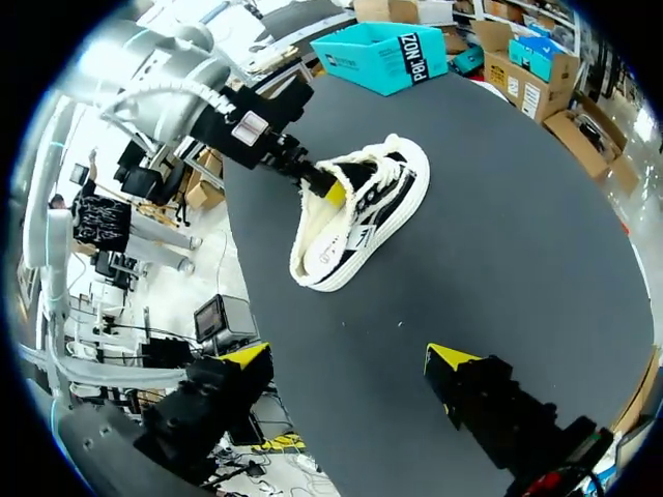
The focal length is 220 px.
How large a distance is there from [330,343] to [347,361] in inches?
1.37

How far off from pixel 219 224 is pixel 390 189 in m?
1.91

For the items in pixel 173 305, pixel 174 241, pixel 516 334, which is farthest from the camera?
pixel 173 305

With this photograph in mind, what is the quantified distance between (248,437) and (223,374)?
1054mm

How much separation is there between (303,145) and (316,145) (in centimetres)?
3.9

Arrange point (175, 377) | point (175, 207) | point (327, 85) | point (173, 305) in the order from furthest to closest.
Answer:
point (175, 207)
point (173, 305)
point (175, 377)
point (327, 85)

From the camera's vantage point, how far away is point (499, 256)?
0.24 m

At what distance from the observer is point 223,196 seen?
1.72 m

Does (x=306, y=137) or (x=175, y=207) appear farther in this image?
(x=175, y=207)

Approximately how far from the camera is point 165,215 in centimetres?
209.0

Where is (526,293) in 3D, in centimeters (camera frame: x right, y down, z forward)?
(23.5, 3.8, 21.0)

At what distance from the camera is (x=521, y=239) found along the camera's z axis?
9.01 inches

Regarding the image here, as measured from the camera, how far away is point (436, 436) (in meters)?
0.20

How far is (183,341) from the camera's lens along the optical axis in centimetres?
104.9

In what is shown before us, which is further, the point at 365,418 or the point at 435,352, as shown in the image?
the point at 365,418

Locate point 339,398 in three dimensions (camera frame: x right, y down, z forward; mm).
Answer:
(-9, 182, 257)

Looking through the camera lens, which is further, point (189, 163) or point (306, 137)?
point (189, 163)

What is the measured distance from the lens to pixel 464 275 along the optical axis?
24.9 centimetres

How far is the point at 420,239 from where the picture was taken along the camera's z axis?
282 millimetres

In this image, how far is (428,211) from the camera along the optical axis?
289 mm

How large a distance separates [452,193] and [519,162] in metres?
0.16

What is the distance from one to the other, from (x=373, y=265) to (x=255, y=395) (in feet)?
0.79

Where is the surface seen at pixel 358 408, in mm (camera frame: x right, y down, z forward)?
(17, 191, 244)
